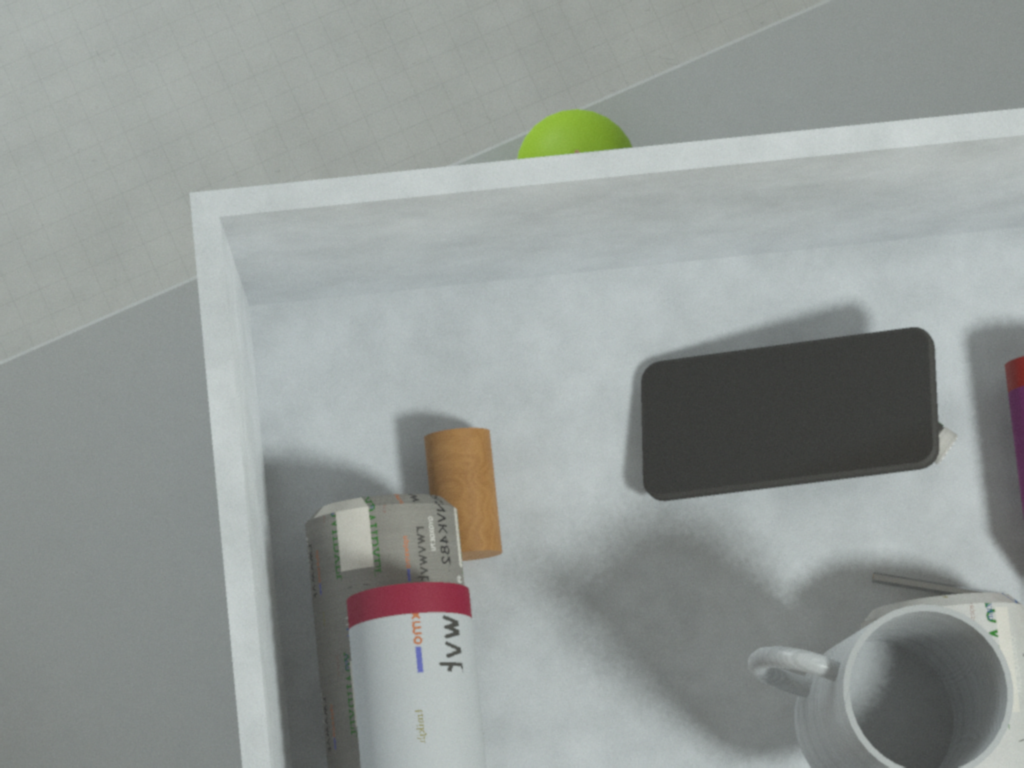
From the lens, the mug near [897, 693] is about 2.17 metres away.
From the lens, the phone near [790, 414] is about 2.25 metres away.
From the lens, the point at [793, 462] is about 2.24 metres away.
